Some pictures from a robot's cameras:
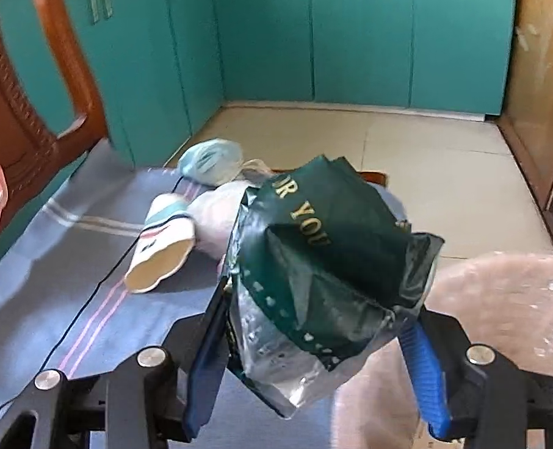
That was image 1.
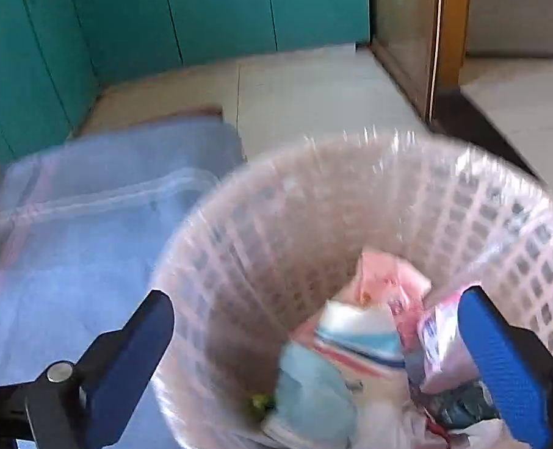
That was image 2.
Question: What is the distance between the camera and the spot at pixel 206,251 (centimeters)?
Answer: 24.3 cm

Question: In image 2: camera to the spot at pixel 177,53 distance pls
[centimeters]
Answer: 149.0 cm

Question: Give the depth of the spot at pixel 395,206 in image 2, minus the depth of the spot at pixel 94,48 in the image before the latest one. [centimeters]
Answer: -52.9 cm

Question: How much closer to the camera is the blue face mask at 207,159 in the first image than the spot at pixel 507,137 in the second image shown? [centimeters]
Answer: 58.4 cm

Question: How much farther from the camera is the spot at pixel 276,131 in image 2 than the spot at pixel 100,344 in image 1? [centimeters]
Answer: 89.1 cm

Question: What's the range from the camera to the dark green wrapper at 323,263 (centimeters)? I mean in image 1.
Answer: 8.8 cm

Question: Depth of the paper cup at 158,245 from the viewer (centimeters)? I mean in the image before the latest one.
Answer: 32.1 cm

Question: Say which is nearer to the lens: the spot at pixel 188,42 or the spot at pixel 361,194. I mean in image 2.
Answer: the spot at pixel 361,194

